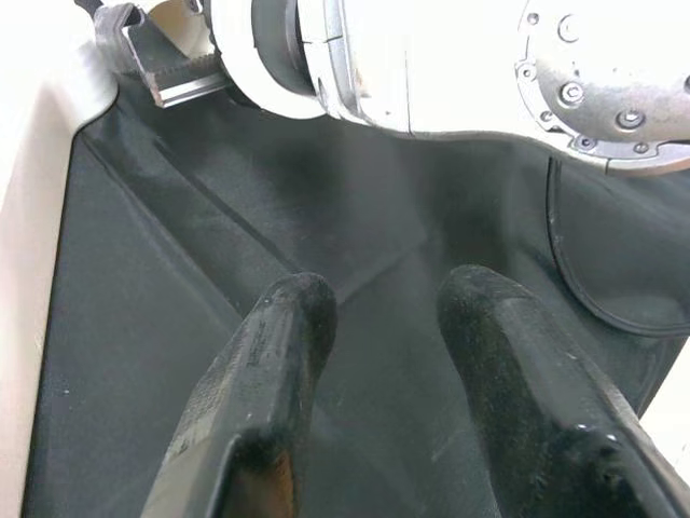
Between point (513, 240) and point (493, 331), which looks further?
point (513, 240)

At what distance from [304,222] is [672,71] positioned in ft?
0.513

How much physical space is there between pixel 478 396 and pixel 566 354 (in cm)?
1.8

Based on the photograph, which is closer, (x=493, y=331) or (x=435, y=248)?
(x=493, y=331)

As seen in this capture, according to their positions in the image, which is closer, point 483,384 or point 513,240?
point 483,384

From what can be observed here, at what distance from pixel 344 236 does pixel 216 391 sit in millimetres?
159

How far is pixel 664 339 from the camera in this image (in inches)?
8.54

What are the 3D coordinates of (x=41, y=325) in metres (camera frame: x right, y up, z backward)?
(-0.119, -0.028, -0.166)

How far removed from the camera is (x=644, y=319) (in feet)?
0.725

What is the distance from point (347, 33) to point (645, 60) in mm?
69

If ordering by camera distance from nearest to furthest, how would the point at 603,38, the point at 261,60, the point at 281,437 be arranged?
1. the point at 281,437
2. the point at 603,38
3. the point at 261,60

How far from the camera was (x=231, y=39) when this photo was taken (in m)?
0.133

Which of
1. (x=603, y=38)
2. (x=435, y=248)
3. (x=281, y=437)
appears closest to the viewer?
(x=281, y=437)

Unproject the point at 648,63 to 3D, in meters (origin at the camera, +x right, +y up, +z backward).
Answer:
(0.065, 0.041, -0.094)

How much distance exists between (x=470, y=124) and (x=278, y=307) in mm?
72

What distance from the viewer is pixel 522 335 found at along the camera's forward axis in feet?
0.220

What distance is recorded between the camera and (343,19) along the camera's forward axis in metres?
0.110

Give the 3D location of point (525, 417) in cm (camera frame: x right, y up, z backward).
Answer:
(2.5, -2.3, -6.1)

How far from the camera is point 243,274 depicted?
0.196 meters

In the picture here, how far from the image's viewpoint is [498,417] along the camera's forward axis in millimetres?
68

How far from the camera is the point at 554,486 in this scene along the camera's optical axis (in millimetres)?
57

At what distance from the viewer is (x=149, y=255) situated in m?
0.197

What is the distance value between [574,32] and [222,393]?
0.104 m
